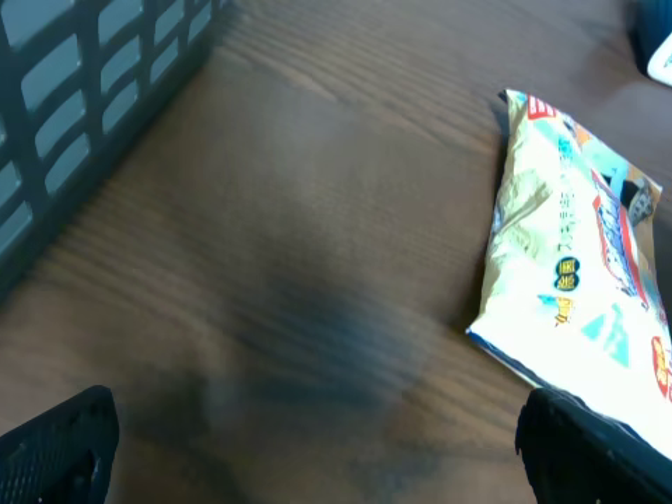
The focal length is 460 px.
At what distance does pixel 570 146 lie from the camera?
273 mm

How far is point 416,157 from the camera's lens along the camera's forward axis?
293mm

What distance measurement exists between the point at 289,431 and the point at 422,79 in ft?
0.861

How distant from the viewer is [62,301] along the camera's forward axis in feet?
0.615

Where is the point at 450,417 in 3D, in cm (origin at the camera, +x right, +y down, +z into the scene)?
(5.3, 7.7, 21.4)

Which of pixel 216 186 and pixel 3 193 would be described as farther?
pixel 216 186

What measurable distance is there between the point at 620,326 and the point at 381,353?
10.9cm

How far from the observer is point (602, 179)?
0.897 feet

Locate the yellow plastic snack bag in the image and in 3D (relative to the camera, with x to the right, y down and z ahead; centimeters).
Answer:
[578, 266], at (11.6, 0.7, 22.1)

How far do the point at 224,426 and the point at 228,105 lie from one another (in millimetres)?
181

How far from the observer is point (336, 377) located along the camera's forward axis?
20.8 cm

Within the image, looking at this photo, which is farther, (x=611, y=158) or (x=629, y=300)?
(x=611, y=158)

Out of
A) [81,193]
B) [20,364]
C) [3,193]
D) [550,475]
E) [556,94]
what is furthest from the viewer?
[556,94]

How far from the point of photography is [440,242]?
10.38 inches

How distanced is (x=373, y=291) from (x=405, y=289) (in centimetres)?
1.9

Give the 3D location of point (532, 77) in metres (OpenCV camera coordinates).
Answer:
(0.161, -0.143, 0.379)

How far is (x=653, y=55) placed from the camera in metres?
0.427

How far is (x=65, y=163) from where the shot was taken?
0.527ft
